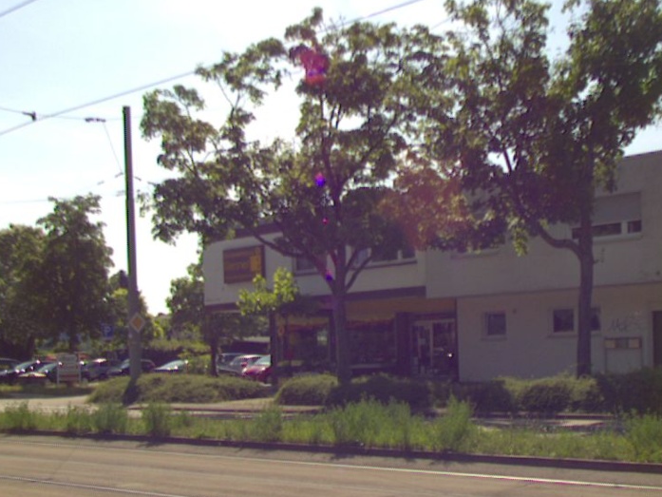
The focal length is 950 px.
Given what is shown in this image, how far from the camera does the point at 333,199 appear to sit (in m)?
28.4

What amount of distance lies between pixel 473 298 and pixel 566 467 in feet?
74.9

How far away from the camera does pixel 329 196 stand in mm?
28417

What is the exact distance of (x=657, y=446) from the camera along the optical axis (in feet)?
37.4

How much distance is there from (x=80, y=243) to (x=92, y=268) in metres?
1.90

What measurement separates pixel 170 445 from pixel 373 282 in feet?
66.2

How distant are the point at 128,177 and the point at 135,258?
2.83 m

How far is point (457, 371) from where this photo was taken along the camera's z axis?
35.4m

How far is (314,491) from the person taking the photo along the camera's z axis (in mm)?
10279

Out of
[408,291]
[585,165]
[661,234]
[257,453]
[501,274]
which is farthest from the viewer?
[408,291]

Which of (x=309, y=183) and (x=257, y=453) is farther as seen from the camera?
(x=309, y=183)

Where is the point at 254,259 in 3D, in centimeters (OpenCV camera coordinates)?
(-319, 51, 3971)

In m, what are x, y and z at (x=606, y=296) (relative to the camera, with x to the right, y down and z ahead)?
(9.14, 1.55, 31.53)

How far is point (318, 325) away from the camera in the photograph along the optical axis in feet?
131

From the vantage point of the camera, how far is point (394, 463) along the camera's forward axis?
12631 millimetres

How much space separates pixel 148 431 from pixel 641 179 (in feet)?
60.1

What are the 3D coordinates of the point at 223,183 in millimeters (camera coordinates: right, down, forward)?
(-2948, -1691, 26487)

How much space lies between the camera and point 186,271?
2690 inches

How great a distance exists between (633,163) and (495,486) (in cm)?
2082

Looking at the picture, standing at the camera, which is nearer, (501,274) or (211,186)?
(211,186)

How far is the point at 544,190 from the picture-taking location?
22.3 m

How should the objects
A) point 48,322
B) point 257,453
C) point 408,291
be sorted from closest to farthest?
1. point 257,453
2. point 408,291
3. point 48,322
